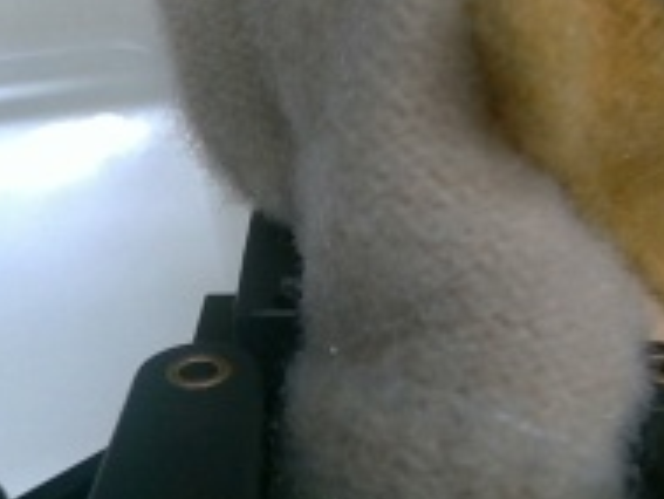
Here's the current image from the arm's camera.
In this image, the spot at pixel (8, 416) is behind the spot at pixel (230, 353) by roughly 15.8 centimetres.
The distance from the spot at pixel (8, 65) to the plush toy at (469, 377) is 25.0 centimetres.
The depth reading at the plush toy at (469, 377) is 6.5 centimetres.
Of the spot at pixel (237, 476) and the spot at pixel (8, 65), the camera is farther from the spot at pixel (8, 65).
